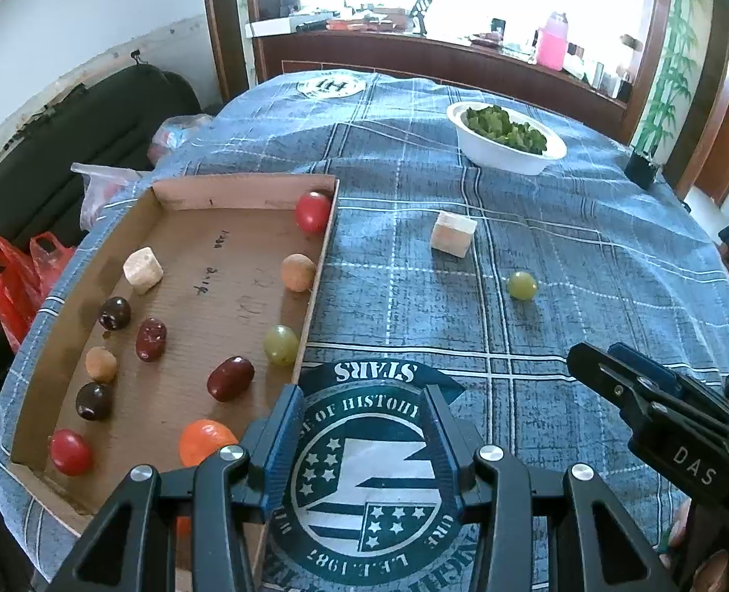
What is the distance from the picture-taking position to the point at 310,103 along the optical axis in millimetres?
436

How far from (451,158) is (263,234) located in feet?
0.765

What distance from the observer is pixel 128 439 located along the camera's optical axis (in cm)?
14.7

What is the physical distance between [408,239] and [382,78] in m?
0.457

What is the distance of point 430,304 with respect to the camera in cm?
21.8

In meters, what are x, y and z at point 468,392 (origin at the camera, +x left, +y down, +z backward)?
(-0.063, 0.058, -0.179)

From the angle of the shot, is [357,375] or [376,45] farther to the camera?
[376,45]

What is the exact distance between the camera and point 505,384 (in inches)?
7.15

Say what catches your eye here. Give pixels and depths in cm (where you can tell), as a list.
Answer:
- cardboard tray (174, 196): 26.9 cm
- black case (55, 141)
- pale cube (452, 233): 23.1 cm
- loose green grape (522, 285): 21.4 cm

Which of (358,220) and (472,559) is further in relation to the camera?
(358,220)

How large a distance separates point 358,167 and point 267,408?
0.239m

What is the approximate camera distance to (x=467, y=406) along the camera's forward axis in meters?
0.174

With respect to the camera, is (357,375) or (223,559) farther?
(357,375)

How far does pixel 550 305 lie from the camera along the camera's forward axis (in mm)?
218

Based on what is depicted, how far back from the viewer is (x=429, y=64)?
2.146 ft

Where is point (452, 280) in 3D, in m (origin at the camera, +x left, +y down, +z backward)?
(-0.065, -0.012, -0.232)

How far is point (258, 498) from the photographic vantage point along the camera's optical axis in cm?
6.2

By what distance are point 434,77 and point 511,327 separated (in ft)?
2.493
